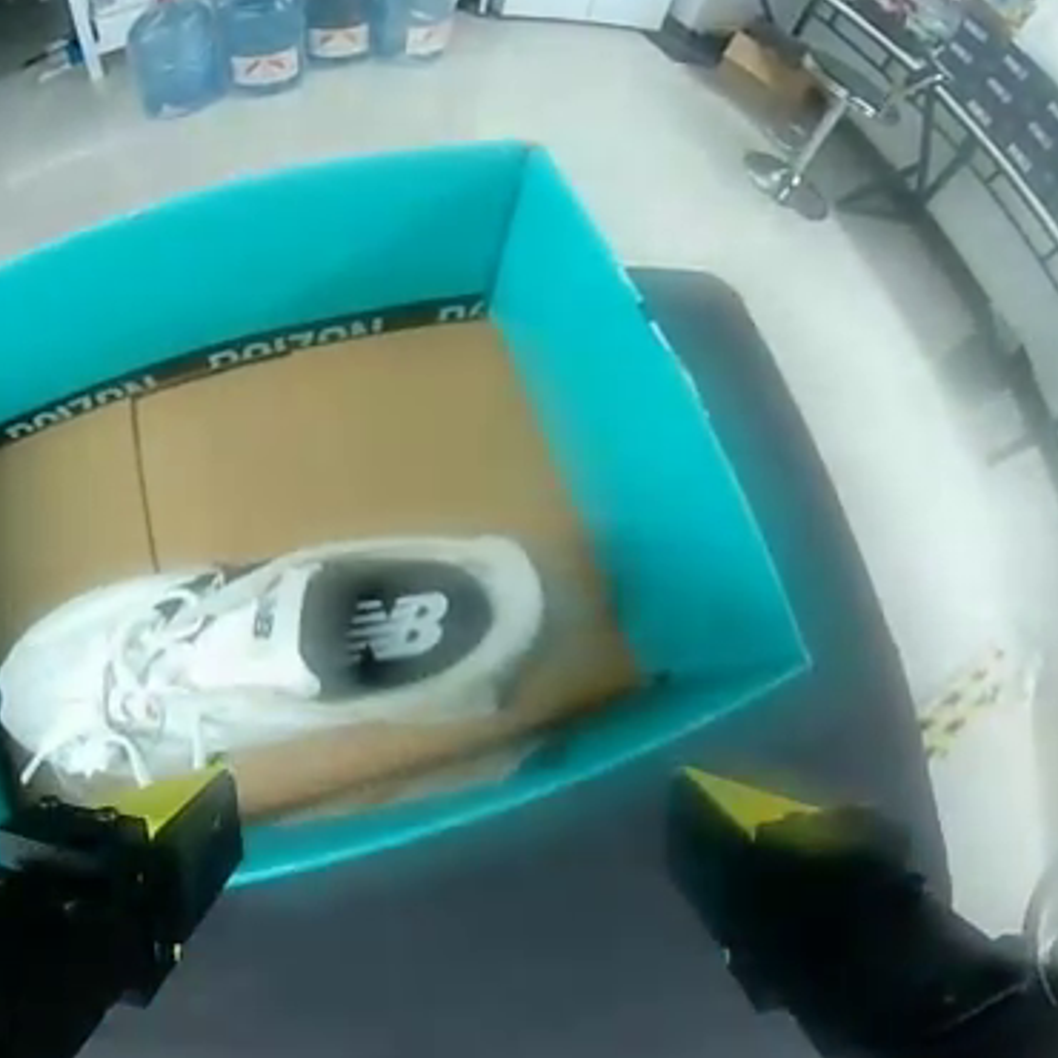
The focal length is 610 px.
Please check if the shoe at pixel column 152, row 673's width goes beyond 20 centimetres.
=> No
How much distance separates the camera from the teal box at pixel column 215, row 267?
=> 27.8 centimetres.
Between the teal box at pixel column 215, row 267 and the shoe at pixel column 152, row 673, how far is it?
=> It comes to 21.0 centimetres.
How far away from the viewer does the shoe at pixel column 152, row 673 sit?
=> About 23.4 centimetres from the camera.
